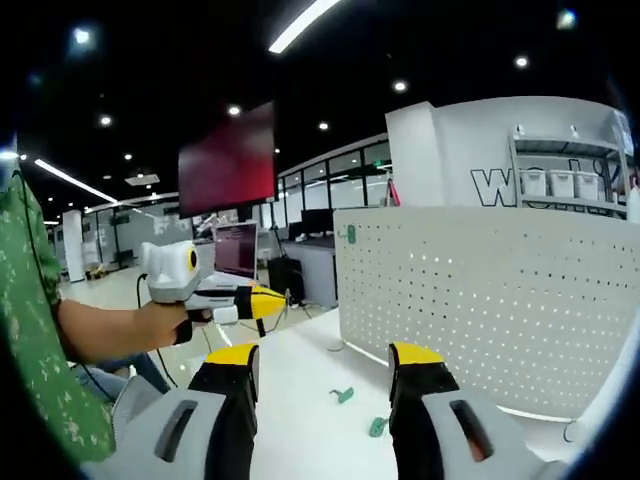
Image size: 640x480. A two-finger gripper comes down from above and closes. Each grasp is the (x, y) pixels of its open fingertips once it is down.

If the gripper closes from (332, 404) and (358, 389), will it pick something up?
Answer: Yes

